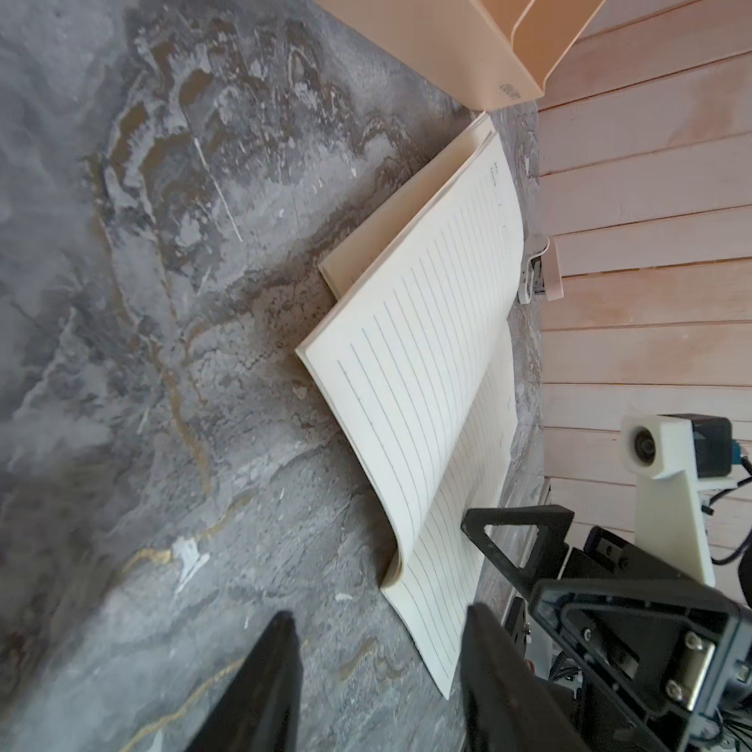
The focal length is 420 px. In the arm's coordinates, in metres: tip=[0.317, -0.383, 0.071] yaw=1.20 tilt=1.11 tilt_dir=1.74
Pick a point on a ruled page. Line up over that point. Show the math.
Ruled page: at (432, 593)
Where the gripper would land: (222, 572)
Error right in the picture: about 0.152 m
Error up in the picture: about -0.064 m
Picture right, in the arm's axes = (cos(yaw), sin(yaw)) = (cos(1.20), sin(1.20)) = (0.362, 0.932)
Picture up, in the arm's axes = (-sin(yaw), cos(yaw)) = (-0.932, 0.362)
Move = error right * picture right + error up * picture up = 0.152 * (0.362, 0.932) + (-0.064) * (-0.932, 0.362) = (0.115, 0.118) m
New position = tip + move = (0.317, -0.383) + (0.115, 0.118) = (0.432, -0.265) m
Length of the move = sqrt(0.115^2 + 0.118^2) = 0.165 m
Lined up before the move (within 0.02 m)? 0.165 >= 0.02, so no
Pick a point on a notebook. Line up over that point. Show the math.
Notebook: at (407, 356)
Where the gripper would land: (222, 572)
Error right in the picture: about 0.065 m
Error up in the picture: about 0.061 m
Picture right, in the arm's axes = (cos(yaw), sin(yaw)) = (cos(1.20), sin(1.20)) = (0.362, 0.932)
Picture up, in the arm's axes = (-sin(yaw), cos(yaw)) = (-0.932, 0.362)
Move = error right * picture right + error up * picture up = 0.065 * (0.362, 0.932) + 0.061 * (-0.932, 0.362) = (-0.033, 0.083) m
New position = tip + move = (0.317, -0.383) + (-0.033, 0.083) = (0.284, -0.300) m
Length of the move = sqrt((-0.033)^2 + 0.083^2) = 0.089 m
Lined up before the move (within 0.02 m)? 0.089 >= 0.02, so no
